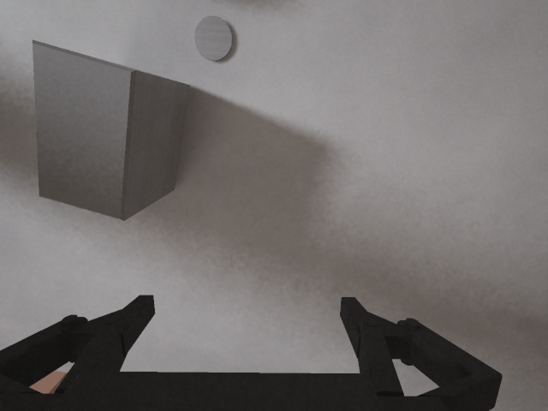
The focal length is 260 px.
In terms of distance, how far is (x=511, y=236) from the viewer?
0.178 m

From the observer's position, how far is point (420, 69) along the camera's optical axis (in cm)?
15.0

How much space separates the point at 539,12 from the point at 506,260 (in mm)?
150

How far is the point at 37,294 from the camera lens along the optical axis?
0.755ft

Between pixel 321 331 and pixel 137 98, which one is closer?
pixel 137 98

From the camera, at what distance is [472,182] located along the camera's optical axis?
0.168 meters

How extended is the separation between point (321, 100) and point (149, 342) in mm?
251

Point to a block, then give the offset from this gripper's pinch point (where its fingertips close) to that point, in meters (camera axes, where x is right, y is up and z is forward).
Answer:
[104,132], offset (-0.063, 0.077, 0.001)

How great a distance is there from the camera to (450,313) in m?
0.202

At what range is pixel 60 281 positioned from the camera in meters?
0.223

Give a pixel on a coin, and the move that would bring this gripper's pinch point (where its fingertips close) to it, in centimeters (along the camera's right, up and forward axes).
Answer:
(213, 38), offset (-2.3, 14.1, 3.6)

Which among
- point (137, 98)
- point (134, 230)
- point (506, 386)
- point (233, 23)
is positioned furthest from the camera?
point (506, 386)

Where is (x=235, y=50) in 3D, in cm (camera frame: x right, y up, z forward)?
(-2.3, 9.2, 15.4)

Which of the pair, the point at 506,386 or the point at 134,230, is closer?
the point at 134,230

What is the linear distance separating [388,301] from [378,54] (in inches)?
6.80

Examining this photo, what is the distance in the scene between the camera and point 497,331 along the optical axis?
0.668 feet

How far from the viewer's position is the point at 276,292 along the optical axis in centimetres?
20.8

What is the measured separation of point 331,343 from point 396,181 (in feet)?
0.479

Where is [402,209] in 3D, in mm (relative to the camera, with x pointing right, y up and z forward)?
(87, -3, 178)
